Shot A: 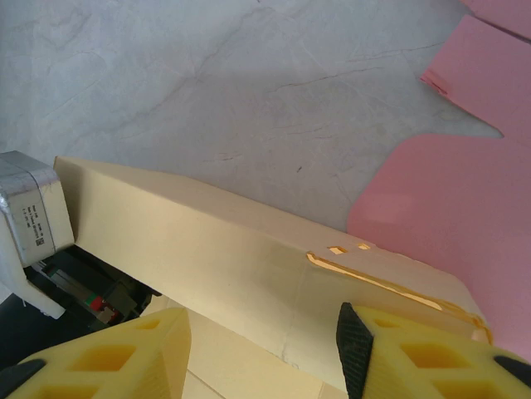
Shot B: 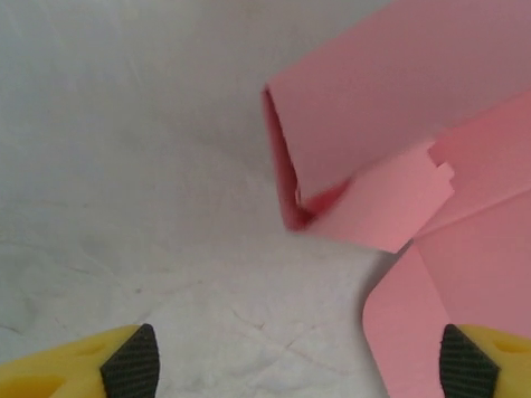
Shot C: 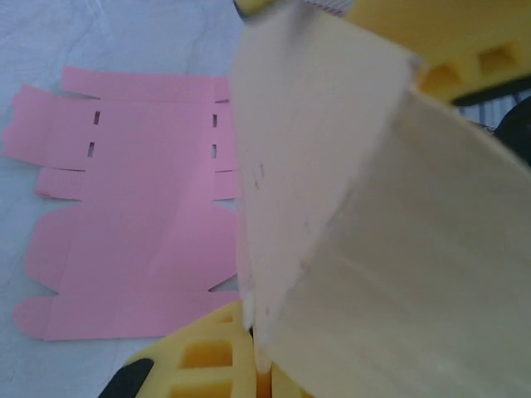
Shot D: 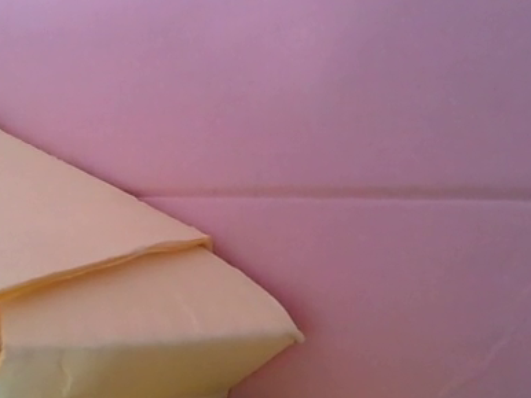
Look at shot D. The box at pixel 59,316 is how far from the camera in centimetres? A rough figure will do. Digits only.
6
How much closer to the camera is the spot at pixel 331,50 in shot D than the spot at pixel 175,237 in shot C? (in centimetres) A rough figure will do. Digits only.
28
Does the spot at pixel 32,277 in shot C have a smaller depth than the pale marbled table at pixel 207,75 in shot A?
no
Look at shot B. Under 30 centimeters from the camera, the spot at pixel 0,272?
yes
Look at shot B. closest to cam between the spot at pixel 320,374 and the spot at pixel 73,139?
spot at pixel 73,139
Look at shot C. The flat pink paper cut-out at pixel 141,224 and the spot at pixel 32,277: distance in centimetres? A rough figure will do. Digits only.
11
